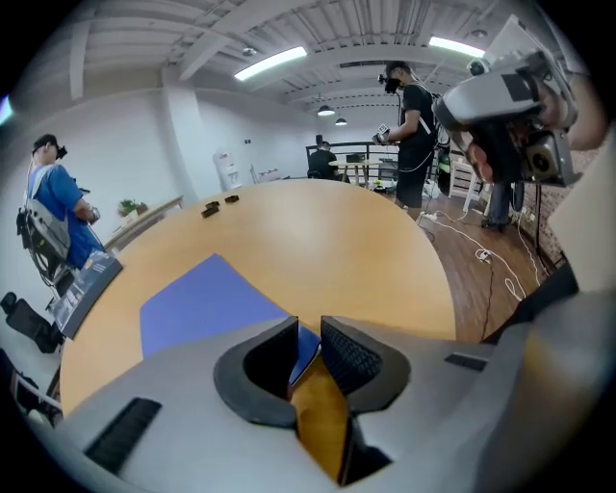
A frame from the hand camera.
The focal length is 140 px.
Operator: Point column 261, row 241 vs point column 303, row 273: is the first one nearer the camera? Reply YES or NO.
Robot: NO
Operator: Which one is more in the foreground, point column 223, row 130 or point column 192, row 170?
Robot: point column 192, row 170
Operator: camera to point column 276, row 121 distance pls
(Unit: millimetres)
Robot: 3590mm
